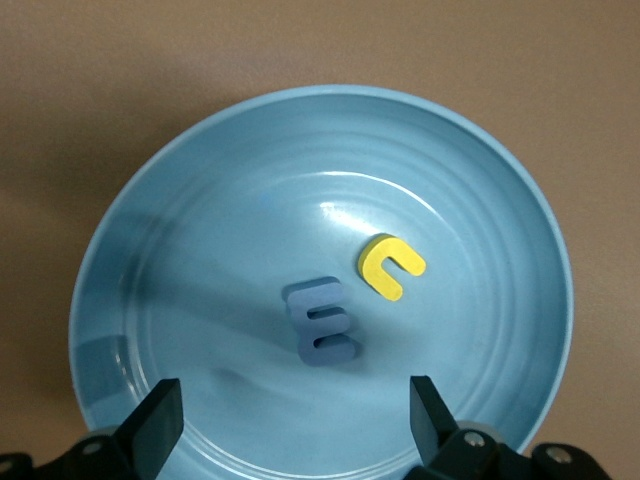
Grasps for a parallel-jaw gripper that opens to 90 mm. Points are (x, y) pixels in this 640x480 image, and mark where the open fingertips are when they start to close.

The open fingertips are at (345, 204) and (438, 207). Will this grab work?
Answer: No

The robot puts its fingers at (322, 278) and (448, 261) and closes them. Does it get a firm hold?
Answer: Yes

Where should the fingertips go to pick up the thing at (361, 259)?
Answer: [[349, 302], [415, 218]]

